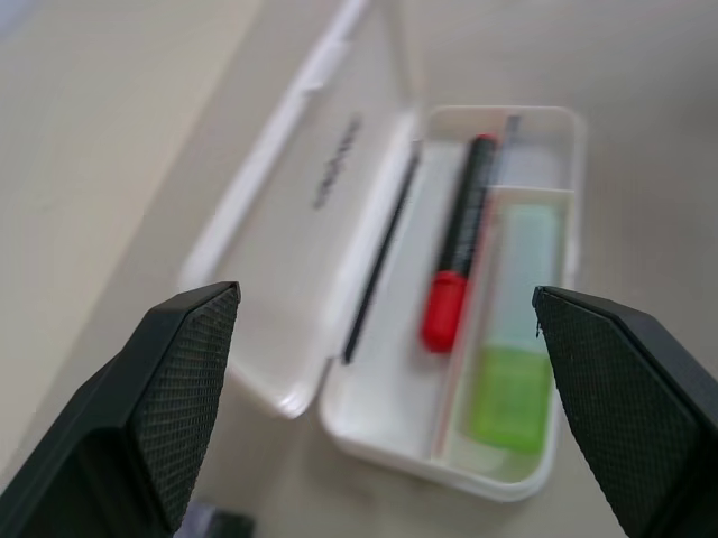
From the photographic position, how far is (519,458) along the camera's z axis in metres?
0.158

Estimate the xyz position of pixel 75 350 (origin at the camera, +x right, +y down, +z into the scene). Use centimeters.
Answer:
(-16.4, 4.6, 25.4)

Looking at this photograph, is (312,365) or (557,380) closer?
(557,380)

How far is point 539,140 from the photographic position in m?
0.249

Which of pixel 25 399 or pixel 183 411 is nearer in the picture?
pixel 183 411

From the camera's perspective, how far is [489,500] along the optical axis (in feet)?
0.501

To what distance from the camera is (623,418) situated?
0.226 feet

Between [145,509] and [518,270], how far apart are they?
180 millimetres

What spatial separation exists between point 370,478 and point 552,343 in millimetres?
106

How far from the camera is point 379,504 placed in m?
0.162

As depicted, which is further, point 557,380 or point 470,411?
point 470,411

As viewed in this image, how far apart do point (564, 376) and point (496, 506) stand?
0.289ft

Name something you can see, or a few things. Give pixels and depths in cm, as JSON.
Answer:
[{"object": "red marker", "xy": [460, 246], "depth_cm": 21.6}]

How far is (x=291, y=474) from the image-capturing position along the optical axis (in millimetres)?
173

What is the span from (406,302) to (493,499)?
0.295 feet

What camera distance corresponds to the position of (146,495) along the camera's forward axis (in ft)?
0.199

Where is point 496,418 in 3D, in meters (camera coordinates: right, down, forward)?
(0.053, 0.057, 0.169)

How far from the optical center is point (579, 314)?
0.083 meters
